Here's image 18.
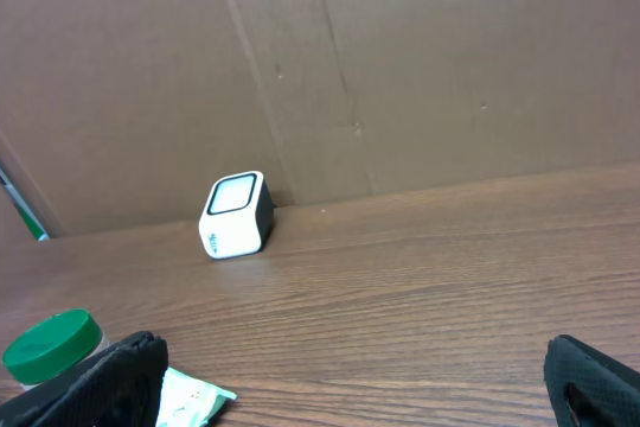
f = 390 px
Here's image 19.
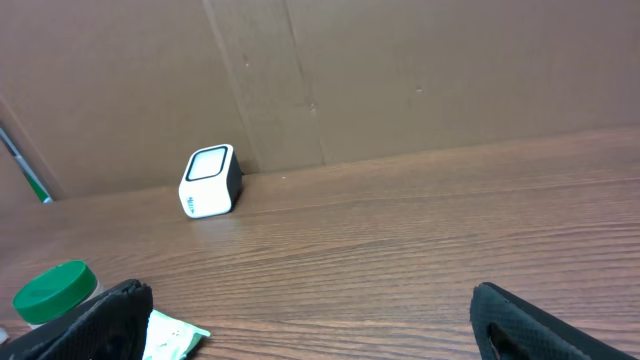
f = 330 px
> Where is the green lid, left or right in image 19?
Left.
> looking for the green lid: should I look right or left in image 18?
Left.
